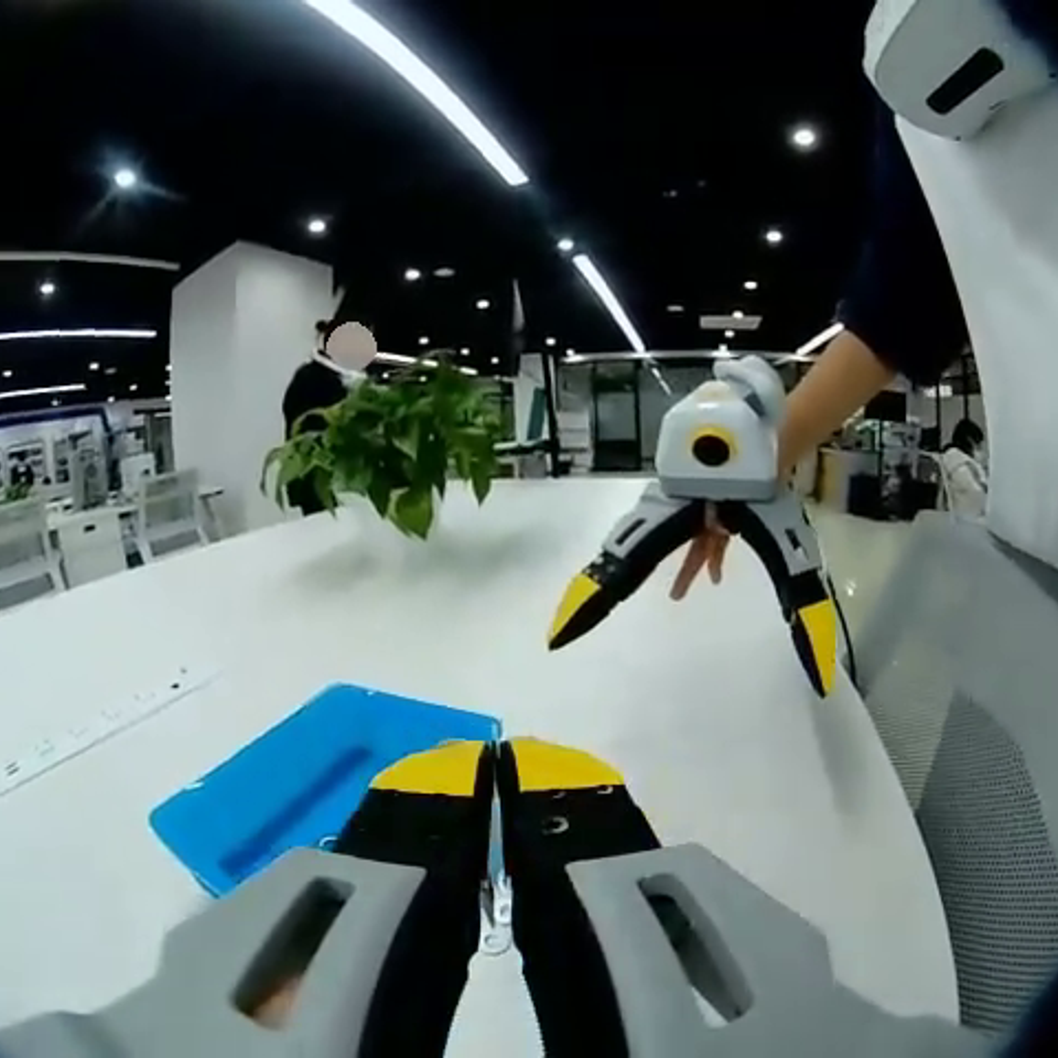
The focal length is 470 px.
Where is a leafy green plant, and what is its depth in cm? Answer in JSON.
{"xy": [402, 435], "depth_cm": 61.0}
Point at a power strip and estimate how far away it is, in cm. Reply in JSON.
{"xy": [162, 699], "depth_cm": 32.7}
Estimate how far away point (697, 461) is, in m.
0.250
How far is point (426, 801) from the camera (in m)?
0.078
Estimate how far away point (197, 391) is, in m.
2.879
